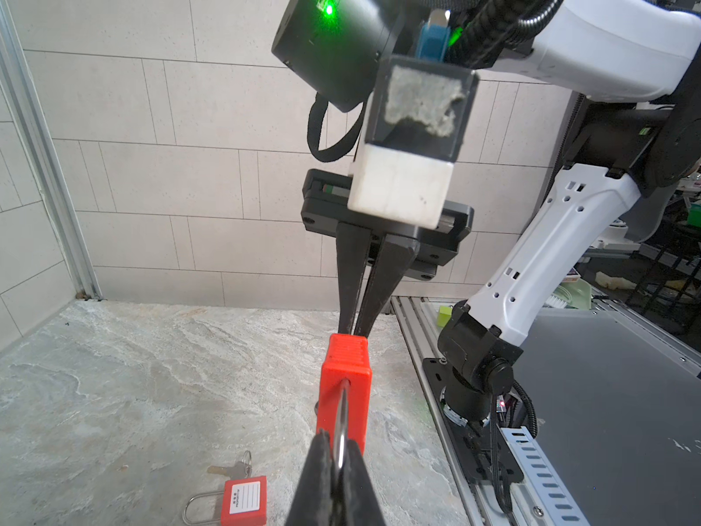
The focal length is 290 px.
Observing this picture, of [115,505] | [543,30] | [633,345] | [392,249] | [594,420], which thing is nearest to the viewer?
[392,249]

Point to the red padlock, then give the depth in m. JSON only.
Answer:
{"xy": [343, 373], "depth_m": 0.120}

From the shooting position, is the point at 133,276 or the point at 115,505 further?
the point at 133,276

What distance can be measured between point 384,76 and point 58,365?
639mm

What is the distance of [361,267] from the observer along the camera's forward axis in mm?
171

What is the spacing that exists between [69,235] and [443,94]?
31.53 inches

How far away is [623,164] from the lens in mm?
316

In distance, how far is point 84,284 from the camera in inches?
24.83

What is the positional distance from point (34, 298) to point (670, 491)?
3.449ft

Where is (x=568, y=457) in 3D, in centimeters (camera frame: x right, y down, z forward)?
(29.0, 24.4, 40.5)

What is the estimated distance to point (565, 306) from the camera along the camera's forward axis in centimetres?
77.1

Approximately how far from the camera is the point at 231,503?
28.8 centimetres

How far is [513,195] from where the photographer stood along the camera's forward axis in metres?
0.67

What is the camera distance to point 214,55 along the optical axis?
0.52 m

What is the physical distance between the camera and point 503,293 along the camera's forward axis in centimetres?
35.9

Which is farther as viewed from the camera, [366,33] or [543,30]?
[543,30]

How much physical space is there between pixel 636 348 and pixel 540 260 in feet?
1.64

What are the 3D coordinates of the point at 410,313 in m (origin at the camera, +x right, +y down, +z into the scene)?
(0.132, 0.110, 0.674)
